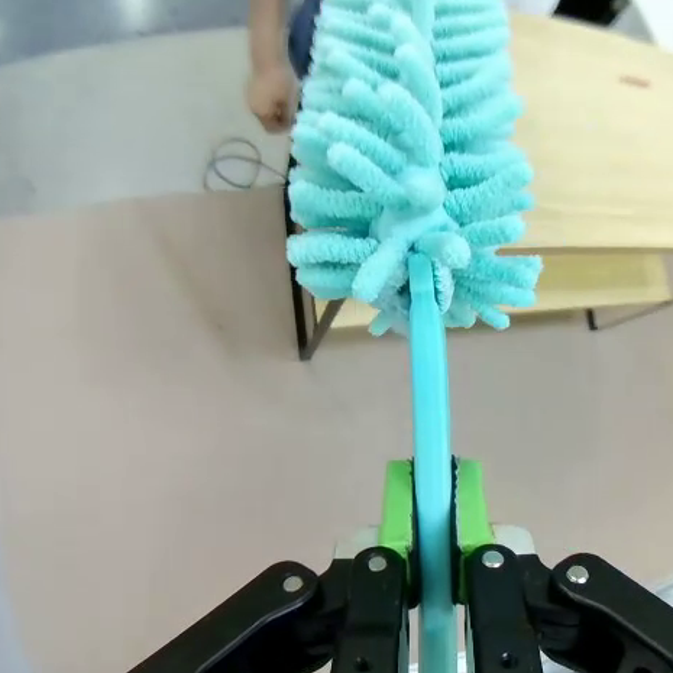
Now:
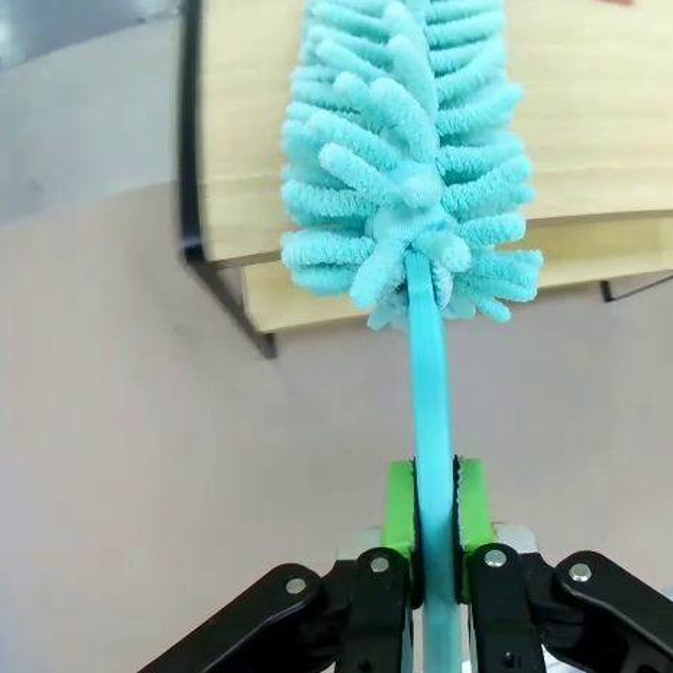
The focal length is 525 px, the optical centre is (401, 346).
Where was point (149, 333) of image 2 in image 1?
[181, 331]
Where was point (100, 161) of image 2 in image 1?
[96, 169]
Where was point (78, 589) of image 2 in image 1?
[89, 576]
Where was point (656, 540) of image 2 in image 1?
[627, 545]
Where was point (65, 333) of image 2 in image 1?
[96, 325]
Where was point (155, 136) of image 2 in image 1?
[152, 151]
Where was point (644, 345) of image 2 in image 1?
[619, 370]
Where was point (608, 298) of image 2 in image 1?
[593, 328]
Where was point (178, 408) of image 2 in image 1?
[205, 403]
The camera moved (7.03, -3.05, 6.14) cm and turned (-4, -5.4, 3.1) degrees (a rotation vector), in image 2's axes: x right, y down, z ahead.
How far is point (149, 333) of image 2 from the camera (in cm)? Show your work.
Match in image 1: (181, 331)
Lens distortion: too large to triangulate
Depth ≈ 51.0 cm
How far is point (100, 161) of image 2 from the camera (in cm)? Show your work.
Match in image 1: (96, 169)
Lens distortion: too large to triangulate
Depth ≈ 128.4 cm
